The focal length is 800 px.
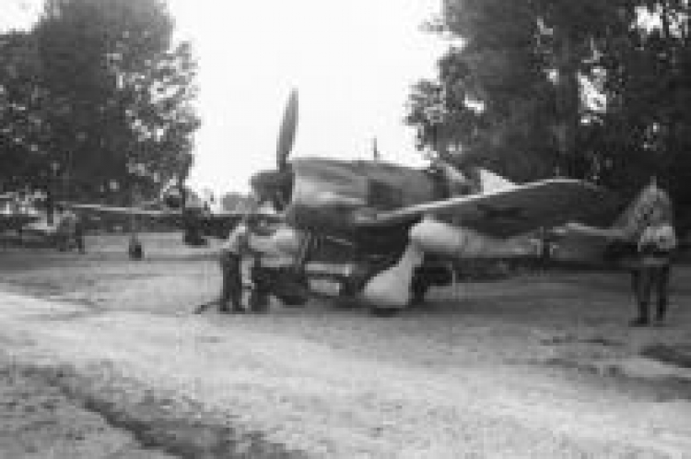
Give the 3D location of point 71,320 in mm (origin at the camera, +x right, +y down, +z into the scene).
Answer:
(-4357, 1443, 12656)

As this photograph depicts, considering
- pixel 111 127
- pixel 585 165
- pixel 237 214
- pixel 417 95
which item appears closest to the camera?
pixel 237 214

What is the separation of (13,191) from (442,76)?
26.8 meters

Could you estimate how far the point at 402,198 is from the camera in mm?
15953

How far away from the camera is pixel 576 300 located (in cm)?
1714

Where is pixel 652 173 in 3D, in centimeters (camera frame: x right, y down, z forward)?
(826, -150, 2141)

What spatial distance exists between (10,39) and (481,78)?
2916cm

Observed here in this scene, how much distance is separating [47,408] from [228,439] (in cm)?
185

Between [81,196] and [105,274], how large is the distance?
2802 centimetres

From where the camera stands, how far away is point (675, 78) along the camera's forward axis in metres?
20.3

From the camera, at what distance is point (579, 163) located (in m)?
23.0

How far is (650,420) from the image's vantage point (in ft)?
21.5

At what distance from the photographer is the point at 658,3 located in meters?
21.4

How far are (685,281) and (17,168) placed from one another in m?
33.8

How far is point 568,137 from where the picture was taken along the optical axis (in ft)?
70.1

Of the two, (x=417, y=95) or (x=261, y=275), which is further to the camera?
(x=417, y=95)

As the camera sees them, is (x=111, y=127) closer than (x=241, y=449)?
No

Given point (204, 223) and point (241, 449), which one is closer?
point (241, 449)

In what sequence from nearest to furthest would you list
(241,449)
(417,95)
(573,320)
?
(241,449) → (573,320) → (417,95)

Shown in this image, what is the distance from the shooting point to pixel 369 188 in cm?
1561

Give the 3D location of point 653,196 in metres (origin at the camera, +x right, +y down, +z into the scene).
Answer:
(4.82, -0.51, 12.45)

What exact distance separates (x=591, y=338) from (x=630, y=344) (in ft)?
2.20

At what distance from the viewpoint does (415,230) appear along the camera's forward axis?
14.2 m
